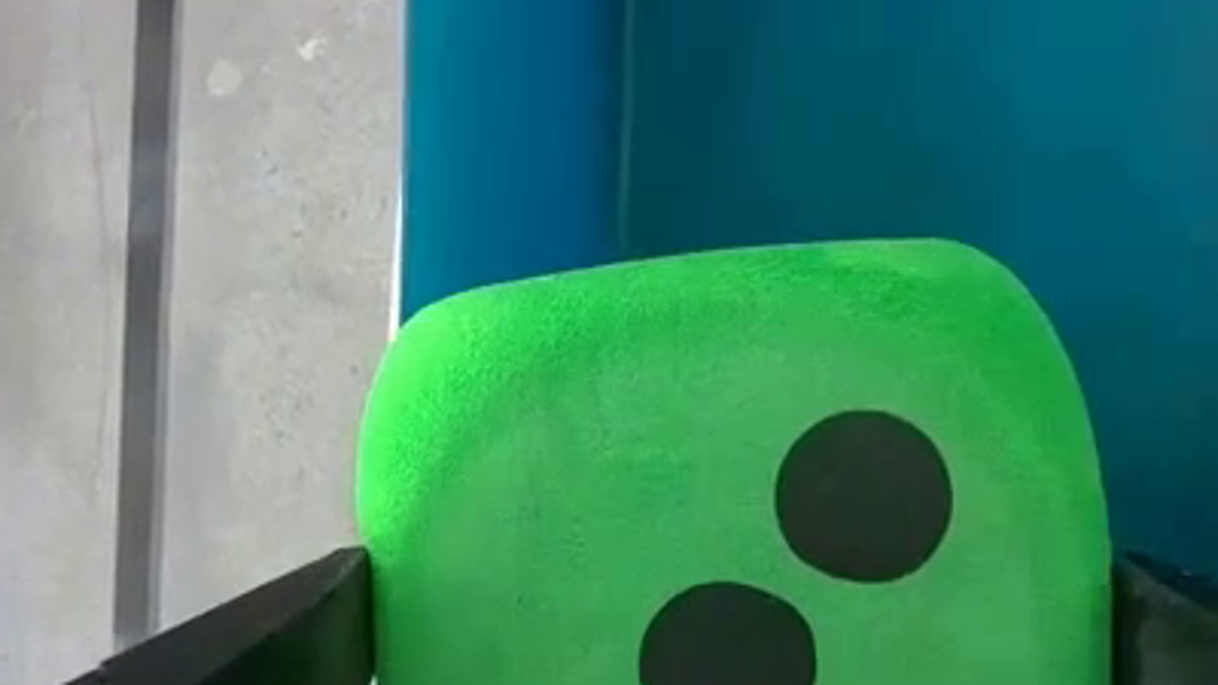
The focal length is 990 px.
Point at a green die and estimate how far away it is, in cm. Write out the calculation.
Position in the image: (732, 506)
Edge pixels: (379, 625), (1105, 582)
Span in the image = √((1105 - 379)² + (625 - 582)²) = 727 px
Actual span ≈ 7.4 cm
Depth = focal length × actual span / span in the image = 990 × 7.4 / 727 = 10.1 cm
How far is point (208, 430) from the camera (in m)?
1.430
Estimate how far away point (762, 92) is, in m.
0.195
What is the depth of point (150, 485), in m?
1.489
